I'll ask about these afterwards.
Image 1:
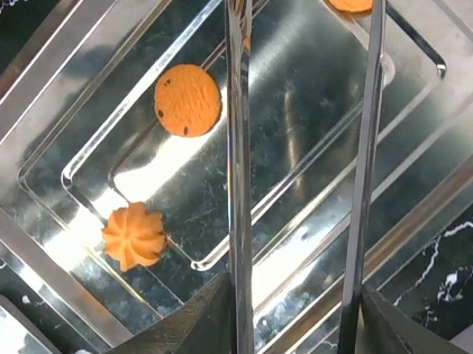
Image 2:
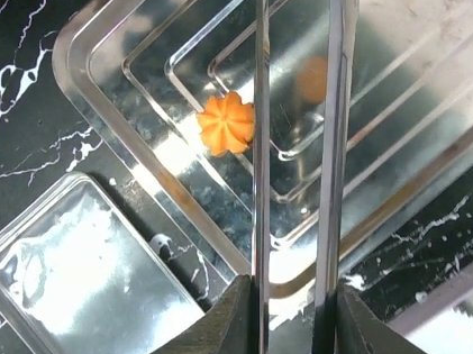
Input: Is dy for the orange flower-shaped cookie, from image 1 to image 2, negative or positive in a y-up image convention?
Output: Positive.
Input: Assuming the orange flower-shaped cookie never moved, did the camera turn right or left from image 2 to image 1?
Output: Right.
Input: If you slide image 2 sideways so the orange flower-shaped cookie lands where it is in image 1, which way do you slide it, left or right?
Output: Left.
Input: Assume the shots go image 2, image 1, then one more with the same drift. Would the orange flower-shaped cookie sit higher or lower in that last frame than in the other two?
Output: Lower.
